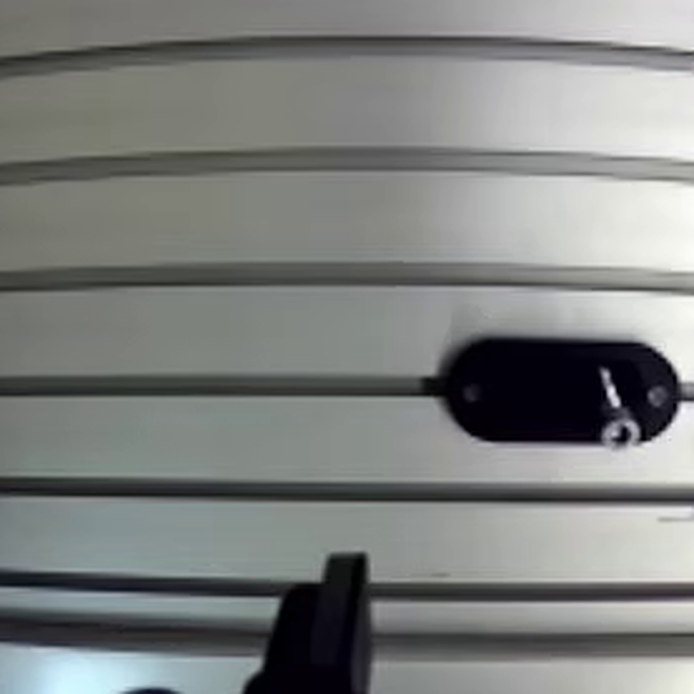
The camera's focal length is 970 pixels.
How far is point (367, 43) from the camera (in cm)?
38.7
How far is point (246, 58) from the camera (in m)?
0.38
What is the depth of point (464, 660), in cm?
46.1
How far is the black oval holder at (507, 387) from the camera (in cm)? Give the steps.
True size ~ 4.5 cm
Edge pixels: (556, 441), (558, 338)
Apparent size = sqrt((558 - 556)**2 + (441 - 338)**2) = 103 px
Distance from the camera = focal length * true size / apparent size = 970 * 4.5 / 103 = 42.4 cm
